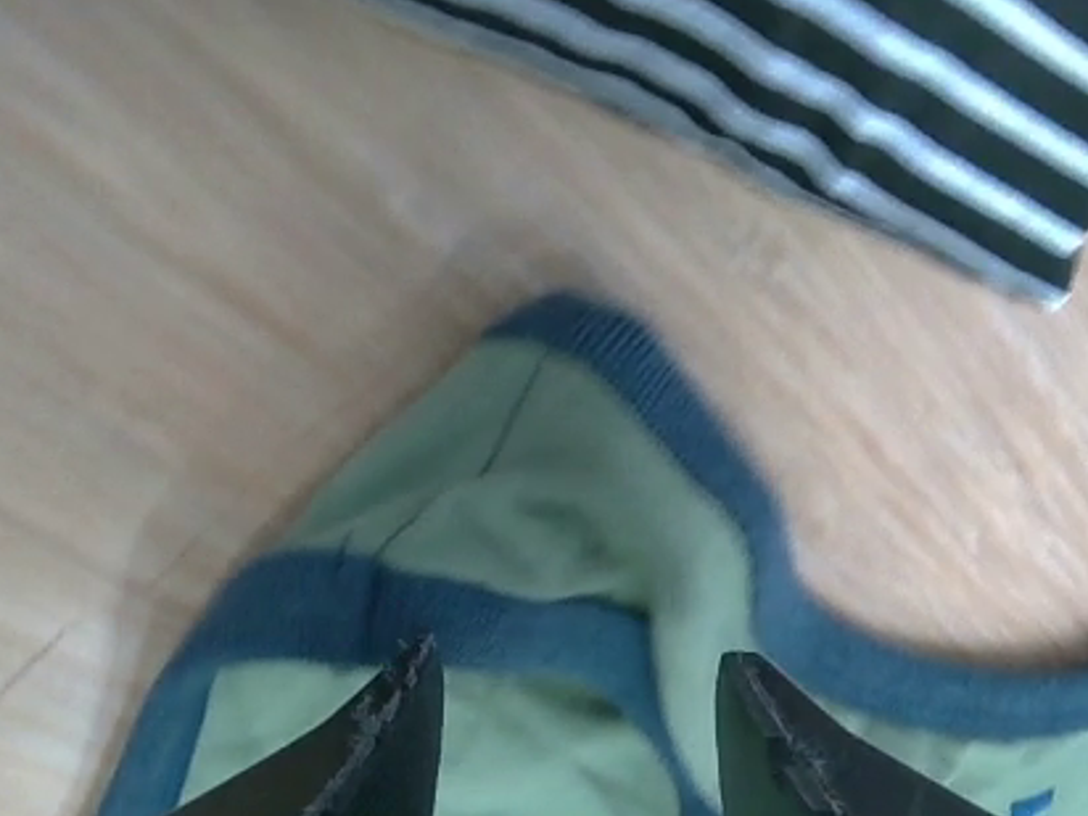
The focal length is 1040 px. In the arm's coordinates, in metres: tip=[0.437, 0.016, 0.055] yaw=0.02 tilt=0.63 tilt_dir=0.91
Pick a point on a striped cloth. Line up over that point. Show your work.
Striped cloth: at (957, 72)
Spot straight below the gripper: (531, 606)
Offset right in the picture ≈ 0.048 m
Offset up in the picture ≈ 0.079 m
Picture right, in the arm's axes = (cos(yaw), sin(yaw)) = (cos(0.02), sin(0.02)) = (1.000, 0.020)
Picture up, in the arm's axes = (-sin(yaw), cos(yaw)) = (-0.020, 1.000)
Move = offset right × picture right + offset up × picture up = 0.048 × (1.000, 0.020) + 0.079 × (-0.020, 1.000) = (0.046, 0.080) m
Goal = tip + move = (0.437, 0.016) + (0.046, 0.080) = (0.483, 0.096) m
Distance to move = √(0.046² + 0.080²) = 0.092 m
Lined up before the move (within 0.02 m)? 0.092 ≥ 0.02, so no
